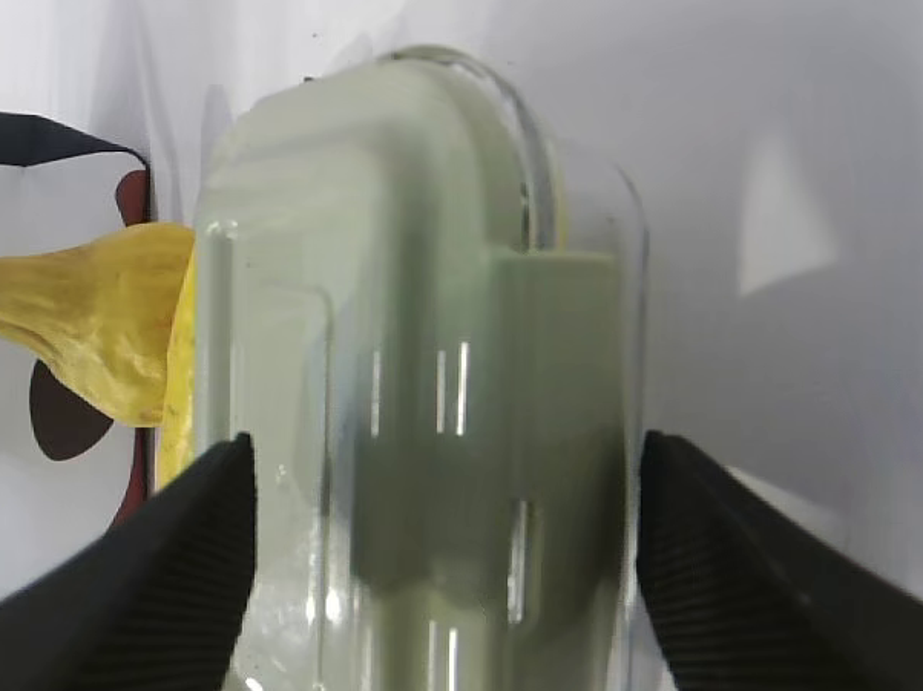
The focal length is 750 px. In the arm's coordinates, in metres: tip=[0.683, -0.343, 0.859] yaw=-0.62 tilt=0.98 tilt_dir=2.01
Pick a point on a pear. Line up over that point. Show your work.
Pear: at (89, 307)
Where the gripper would land: (442, 483)
Error right in the image ≈ -0.169 m
Error up in the image ≈ 0.030 m
Image right, in the arm's axes = (cos(yaw), sin(yaw)) = (cos(-0.62), sin(-0.62)) = (0.814, -0.581)
Image up, in the arm's axes = (-sin(yaw), cos(yaw)) = (0.581, 0.814)
Move = error right × image right + error up × image up = -0.169 × (0.814, -0.581) + 0.030 × (0.581, 0.814) = (-0.120, 0.123) m
Goal = tip + move = (0.683, -0.343) + (-0.120, 0.123) = (0.563, -0.220) m
Distance to move = √((-0.120)² + 0.123²) = 0.172 m
Lined up already (within 0.02 m)? 0.172 ≥ 0.02, so no
